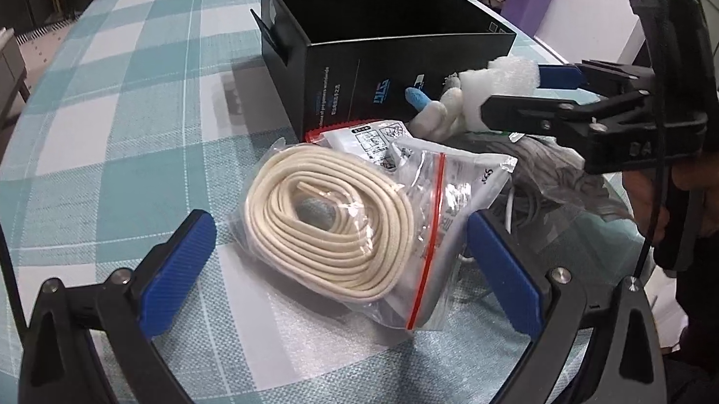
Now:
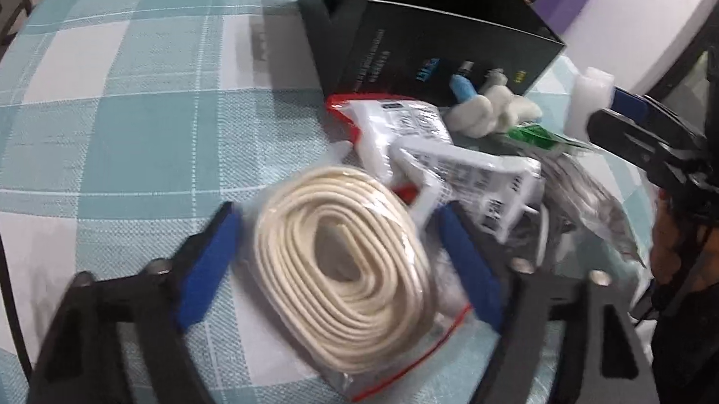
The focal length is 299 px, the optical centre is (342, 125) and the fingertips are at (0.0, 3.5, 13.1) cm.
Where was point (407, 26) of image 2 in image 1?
[349, 59]
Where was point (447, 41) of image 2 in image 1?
[393, 62]
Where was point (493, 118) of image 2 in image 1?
[452, 119]
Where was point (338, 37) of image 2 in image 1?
[294, 81]
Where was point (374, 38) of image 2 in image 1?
[323, 76]
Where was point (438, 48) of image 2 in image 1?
[386, 70]
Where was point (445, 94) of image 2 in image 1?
[407, 109]
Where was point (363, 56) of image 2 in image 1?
[317, 93]
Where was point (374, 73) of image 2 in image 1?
[333, 106]
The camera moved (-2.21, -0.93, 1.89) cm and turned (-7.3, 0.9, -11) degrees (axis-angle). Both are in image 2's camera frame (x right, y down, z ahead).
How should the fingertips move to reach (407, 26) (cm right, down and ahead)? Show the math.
In image 1: (349, 59)
Lens distortion: too large to triangulate
Depth by eye: about 13.0 cm
Right of the camera: about 3.0 cm
Down from the camera: about -4.5 cm
Offset = (right, down, depth) - fingertips = (3.0, -4.5, 13.0) - (0.0, 3.5, 13.1) = (3.0, -8.0, -0.1) cm
Between the fingers? no
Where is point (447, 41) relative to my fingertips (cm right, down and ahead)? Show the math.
In image 1: (393, 62)
Lens distortion: too large to triangulate
Depth by eye: about 14.4 cm
Right of the camera: about 5.4 cm
Down from the camera: about -4.3 cm
Offset = (right, down, depth) - fingertips = (5.4, -4.3, 14.4) - (0.0, 3.5, 13.1) = (5.4, -7.8, 1.3) cm
Between the fingers? no
